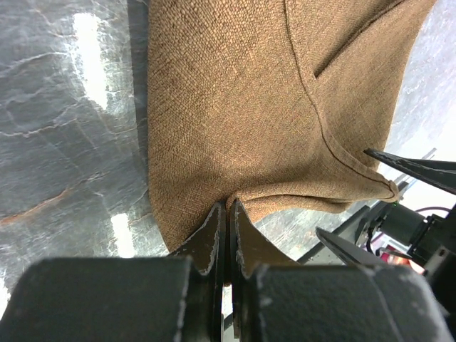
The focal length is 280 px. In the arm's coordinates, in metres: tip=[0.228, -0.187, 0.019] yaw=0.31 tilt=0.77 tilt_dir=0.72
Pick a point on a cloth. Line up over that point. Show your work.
Cloth: pixel (271, 92)
Where the gripper would land: (219, 200)
Offset right in the picture ≈ 0.042 m
Offset up in the picture ≈ 0.050 m
Picture right, in the arm's axes = (cos(yaw), sin(yaw)) = (cos(0.31), sin(0.31)) = (0.952, 0.305)
Picture up, in the arm's axes = (-sin(yaw), cos(yaw)) = (-0.305, 0.952)
Move = offset right · picture right + offset up · picture up = 0.042 · (0.952, 0.305) + 0.050 · (-0.305, 0.952) = (0.025, 0.060) m
New position = tip + move = (0.228, -0.187) + (0.025, 0.060) = (0.253, -0.127) m
Length of the move = √(0.025² + 0.060²) = 0.065 m
Lined up before moving (within 0.02 m)? 0.065 ≥ 0.02, so no
